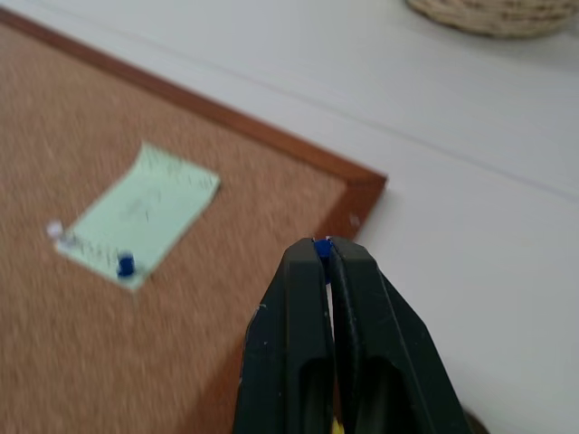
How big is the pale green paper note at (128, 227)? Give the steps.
Actual size ≈ 7.8 cm
Edge pixels: (93, 270), (185, 161)
Apparent size = √((185 - 93)² + (270 - 161)²) = 143 px
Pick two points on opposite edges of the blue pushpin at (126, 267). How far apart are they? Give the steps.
Actual size ≈ 1.2 cm
Edge pixels: (126, 252), (126, 278)
Apparent size = 278 - 252 = 26 px
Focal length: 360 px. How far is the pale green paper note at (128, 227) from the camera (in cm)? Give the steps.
Distance = focal length × actual size / apparent size = 360 × 7.8 / 143 = 19.6 cm
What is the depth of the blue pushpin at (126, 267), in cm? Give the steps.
Distance = focal length × actual size / apparent size = 360 × 1.2 / 26 = 16.6 cm
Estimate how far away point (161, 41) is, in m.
0.31
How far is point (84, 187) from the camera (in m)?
0.20
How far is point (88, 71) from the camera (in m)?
0.26
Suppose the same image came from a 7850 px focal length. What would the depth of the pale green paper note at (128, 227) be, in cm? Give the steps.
Distance = focal length × actual size / apparent size = 7850 × 7.8 / 143 = 428.2 cm
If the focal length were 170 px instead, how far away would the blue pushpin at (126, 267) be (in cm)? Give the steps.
Distance = focal length × actual size / apparent size = 170 × 1.2 / 26 = 7.8 cm
